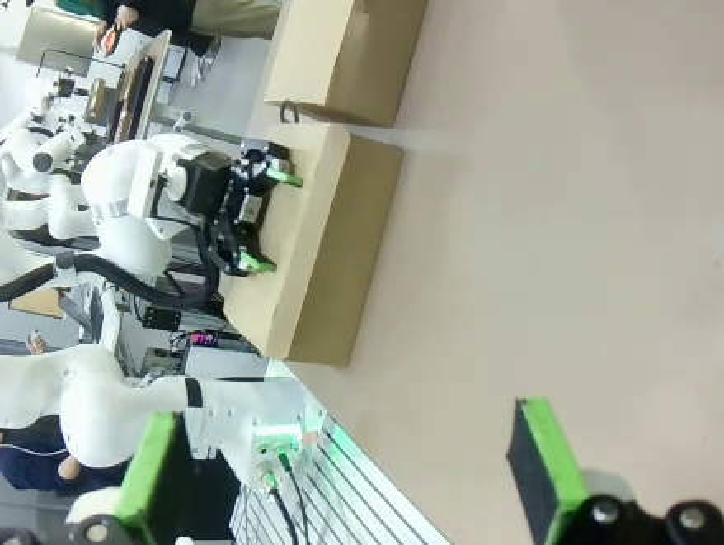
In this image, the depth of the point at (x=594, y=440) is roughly 14.4 in.
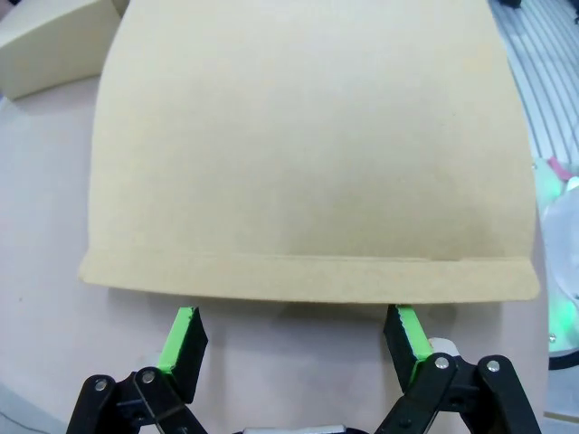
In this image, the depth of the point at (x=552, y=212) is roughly 11.6 in.
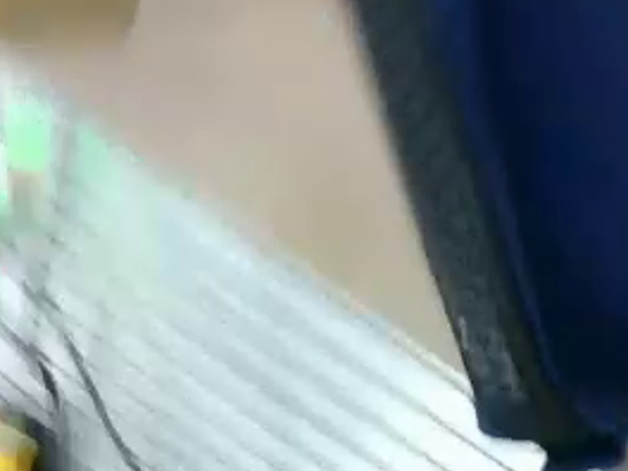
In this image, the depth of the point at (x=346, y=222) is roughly 13.6 in.
